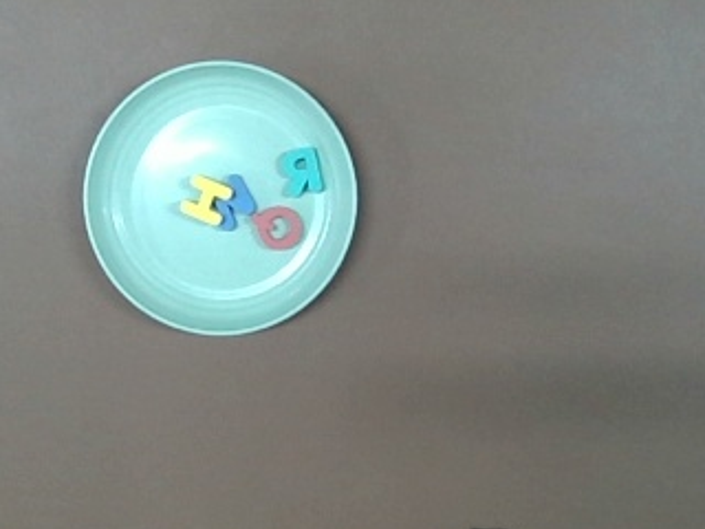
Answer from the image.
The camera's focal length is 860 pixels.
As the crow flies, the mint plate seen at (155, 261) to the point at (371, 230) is 6.5 inches.
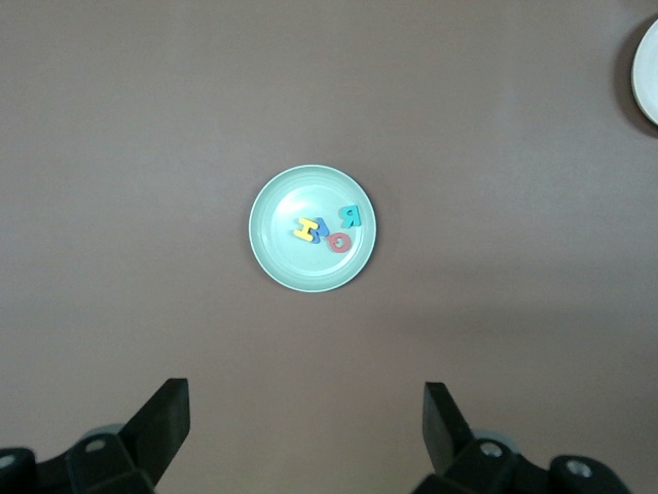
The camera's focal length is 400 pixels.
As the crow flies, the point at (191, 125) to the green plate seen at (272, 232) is 8.5 inches.
